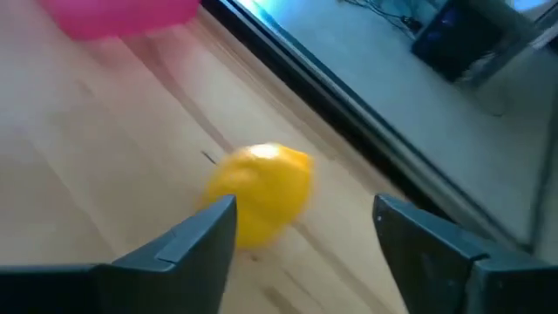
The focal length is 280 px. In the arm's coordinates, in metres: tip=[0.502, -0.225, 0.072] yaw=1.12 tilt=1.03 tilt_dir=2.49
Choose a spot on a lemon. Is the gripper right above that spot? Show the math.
Lemon: at (260, 192)
Going straight down, the gripper lands at: (262, 262)
Gap right in the image ≈ -0.015 m
Gap up in the image ≈ 0.018 m
Image right, in the arm's axes = (cos(yaw), sin(yaw)) = (cos(1.12), sin(1.12)) = (0.436, 0.900)
Image up, in the arm's axes = (-sin(yaw), cos(yaw)) = (-0.900, 0.436)
Move = gap right × image right + gap up × image up = -0.015 × (0.436, 0.900) + 0.018 × (-0.900, 0.436) = (-0.023, -0.006) m
New position = tip + move = (0.502, -0.225) + (-0.023, -0.006) = (0.479, -0.231) m
Distance to move = √((-0.023)² + (-0.006)²) = 0.024 m
Lined up (within 0.02 m)? 0.024 ≥ 0.02, so no
